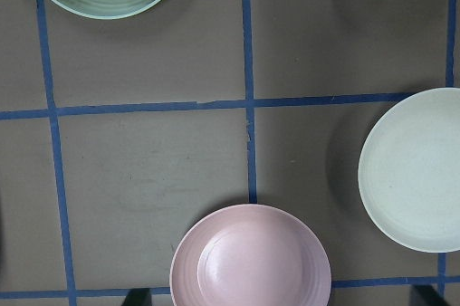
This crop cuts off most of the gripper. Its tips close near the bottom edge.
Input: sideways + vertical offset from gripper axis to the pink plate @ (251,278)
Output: left by 0.5 centimetres, down by 15.7 centimetres
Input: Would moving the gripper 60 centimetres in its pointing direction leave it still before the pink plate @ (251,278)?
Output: no
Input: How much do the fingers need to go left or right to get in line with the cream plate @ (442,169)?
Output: right by 23.1 centimetres
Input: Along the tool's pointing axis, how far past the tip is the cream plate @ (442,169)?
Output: ~35.8 centimetres
